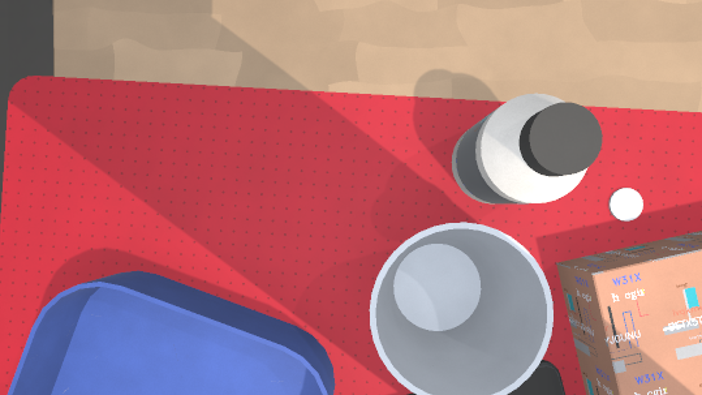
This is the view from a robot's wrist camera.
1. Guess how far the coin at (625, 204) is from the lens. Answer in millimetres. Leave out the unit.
296
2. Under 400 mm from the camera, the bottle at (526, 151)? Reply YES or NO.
YES
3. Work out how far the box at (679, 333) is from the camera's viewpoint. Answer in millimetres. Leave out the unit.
248
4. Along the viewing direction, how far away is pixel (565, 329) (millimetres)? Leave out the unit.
298
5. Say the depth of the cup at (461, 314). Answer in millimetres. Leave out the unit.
296
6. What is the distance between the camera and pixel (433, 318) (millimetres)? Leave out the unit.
297
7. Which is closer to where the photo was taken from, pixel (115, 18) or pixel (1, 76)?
pixel (115, 18)
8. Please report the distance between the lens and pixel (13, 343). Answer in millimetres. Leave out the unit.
308
